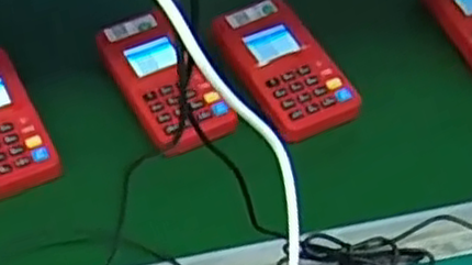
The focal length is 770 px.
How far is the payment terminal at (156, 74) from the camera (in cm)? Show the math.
Opposite edges: (121, 21), (200, 145)
Actual size ≈ 10.7 cm
Size in the image = √((200 − 121)² + (145 − 21)²) = 147 px
Depth = focal length × actual size ÷ size in the image = 770 × 10.7 ÷ 147 = 56.0 cm
